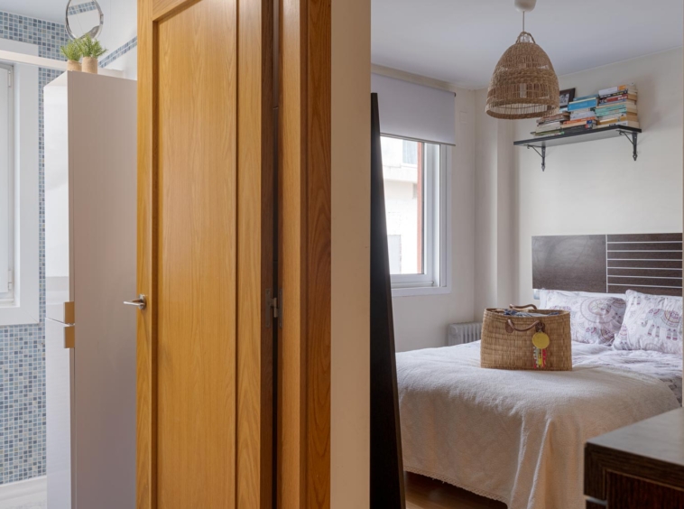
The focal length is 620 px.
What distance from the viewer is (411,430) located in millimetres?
3076

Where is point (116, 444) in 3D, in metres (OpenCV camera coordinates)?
(-0.92, 0.78, 2.53)

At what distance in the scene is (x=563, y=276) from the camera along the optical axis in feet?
15.5

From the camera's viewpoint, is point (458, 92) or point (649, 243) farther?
point (458, 92)

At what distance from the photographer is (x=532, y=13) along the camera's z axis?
3.59 meters

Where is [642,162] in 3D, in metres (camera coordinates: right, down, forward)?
(2.08, -0.63, 4.27)

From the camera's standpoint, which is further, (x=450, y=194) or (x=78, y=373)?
(x=450, y=194)

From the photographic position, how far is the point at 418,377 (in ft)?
10.1

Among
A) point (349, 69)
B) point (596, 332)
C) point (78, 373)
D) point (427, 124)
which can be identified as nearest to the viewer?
point (349, 69)

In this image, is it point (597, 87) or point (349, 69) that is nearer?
point (349, 69)

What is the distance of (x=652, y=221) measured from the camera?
4.20m

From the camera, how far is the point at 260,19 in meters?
1.66

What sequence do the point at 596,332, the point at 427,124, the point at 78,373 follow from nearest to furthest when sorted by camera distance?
the point at 78,373 < the point at 596,332 < the point at 427,124

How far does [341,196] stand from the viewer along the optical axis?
65.1 inches

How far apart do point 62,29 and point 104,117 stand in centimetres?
143

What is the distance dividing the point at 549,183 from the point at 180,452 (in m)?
3.80

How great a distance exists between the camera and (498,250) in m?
5.11

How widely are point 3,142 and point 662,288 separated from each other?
4171 mm

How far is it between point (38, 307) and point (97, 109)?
4.76 feet

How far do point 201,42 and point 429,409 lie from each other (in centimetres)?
196

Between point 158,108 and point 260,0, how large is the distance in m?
0.73

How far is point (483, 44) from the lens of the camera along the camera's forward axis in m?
4.17

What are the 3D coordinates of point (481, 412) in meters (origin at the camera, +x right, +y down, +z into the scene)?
(0.62, 0.70, 2.73)
